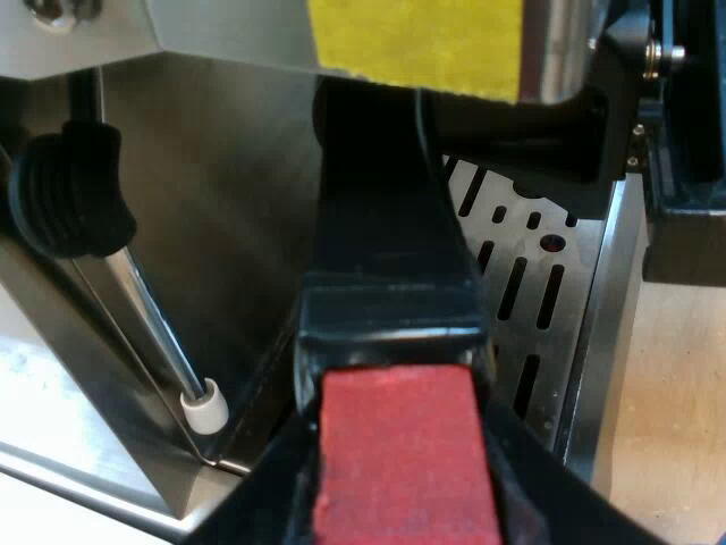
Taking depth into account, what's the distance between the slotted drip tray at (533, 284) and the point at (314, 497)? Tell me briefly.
Around 216 millimetres, point to point.

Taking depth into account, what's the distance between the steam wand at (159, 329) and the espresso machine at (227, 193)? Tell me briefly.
Around 50 millimetres, point to point.

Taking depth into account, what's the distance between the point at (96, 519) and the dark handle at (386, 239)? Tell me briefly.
Around 180 millimetres, point to point.

